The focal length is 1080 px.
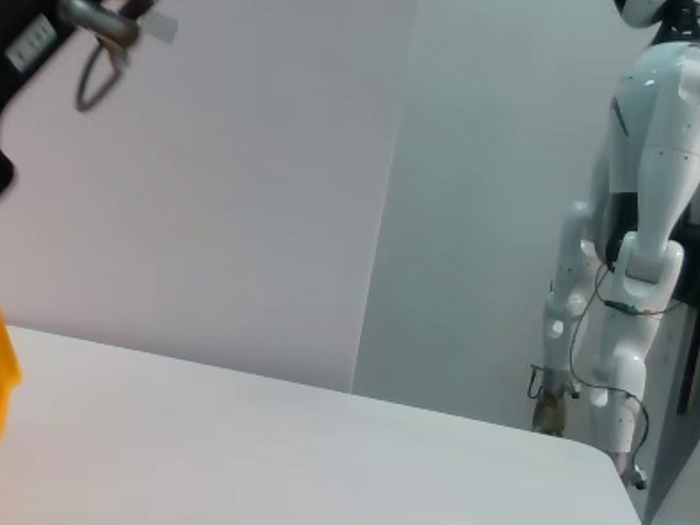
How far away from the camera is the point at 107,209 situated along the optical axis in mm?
870

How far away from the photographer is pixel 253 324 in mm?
881

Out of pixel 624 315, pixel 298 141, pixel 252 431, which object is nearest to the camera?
pixel 252 431

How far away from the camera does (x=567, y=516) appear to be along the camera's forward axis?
0.670 metres

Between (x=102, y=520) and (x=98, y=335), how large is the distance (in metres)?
0.362

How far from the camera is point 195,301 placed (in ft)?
2.884

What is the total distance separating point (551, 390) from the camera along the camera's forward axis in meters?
2.462

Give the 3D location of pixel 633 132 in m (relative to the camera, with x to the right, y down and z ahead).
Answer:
(0.520, -0.241, 2.041)

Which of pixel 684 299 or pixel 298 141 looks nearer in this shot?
pixel 298 141

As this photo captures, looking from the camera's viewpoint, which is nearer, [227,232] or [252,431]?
[252,431]

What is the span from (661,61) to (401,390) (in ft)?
3.882

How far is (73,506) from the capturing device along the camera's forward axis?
54.8 cm

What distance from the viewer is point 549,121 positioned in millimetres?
2730

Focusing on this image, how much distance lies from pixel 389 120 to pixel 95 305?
283 millimetres

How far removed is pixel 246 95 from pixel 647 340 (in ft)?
3.902

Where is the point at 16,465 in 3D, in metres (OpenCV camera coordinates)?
(-0.180, 0.110, 0.584)

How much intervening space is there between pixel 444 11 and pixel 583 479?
2.091m

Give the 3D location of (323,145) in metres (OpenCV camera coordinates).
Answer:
(-0.021, -0.094, 0.863)

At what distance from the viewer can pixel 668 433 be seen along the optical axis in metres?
2.080

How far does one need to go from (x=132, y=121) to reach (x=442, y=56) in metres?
1.927

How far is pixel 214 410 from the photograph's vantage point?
0.746 metres

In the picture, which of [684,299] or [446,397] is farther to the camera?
[446,397]

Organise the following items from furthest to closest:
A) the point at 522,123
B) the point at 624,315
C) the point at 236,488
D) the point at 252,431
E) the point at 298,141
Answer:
the point at 522,123, the point at 624,315, the point at 298,141, the point at 252,431, the point at 236,488
